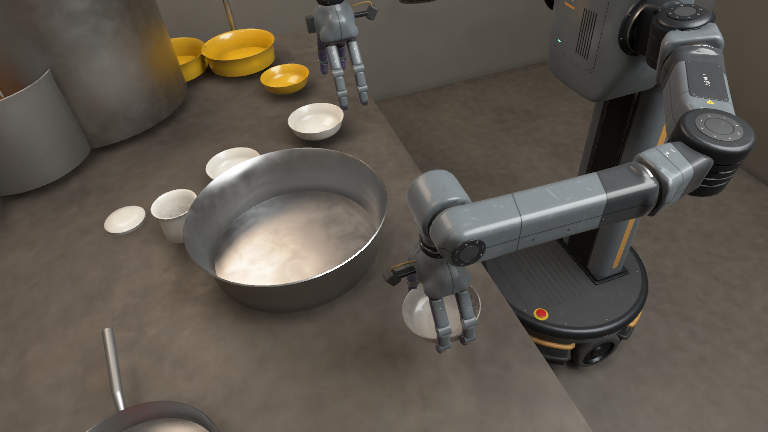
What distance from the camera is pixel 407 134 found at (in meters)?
2.966

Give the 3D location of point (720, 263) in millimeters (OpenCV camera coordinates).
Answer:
(1422, 201, 2087)

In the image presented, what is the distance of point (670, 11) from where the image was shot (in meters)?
0.955

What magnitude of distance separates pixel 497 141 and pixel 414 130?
0.499m

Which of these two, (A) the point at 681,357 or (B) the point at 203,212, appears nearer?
(B) the point at 203,212

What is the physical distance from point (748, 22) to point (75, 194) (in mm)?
2848

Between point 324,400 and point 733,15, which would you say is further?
point 733,15

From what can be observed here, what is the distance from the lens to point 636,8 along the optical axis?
39.84 inches

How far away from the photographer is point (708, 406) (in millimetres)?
1655

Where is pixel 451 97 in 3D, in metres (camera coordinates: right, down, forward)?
(0.443, -0.778, 3.242)

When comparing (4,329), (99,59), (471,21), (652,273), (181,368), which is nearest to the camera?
(181,368)

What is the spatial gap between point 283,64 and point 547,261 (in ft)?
4.067

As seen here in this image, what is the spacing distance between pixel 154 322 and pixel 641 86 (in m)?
1.268

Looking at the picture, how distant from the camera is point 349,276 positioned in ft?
3.610

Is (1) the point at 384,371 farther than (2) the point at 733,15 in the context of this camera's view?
No

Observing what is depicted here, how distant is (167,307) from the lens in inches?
44.85

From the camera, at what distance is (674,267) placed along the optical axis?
2.090m

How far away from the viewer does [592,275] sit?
174.6 cm

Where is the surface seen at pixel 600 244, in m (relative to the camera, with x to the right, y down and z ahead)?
(0.726, 0.096, 1.655)

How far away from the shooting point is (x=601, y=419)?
1650 millimetres

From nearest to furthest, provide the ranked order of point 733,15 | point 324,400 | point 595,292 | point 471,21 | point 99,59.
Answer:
point 324,400
point 99,59
point 595,292
point 733,15
point 471,21

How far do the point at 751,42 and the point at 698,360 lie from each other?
153.1cm

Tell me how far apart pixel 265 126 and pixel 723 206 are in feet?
6.969
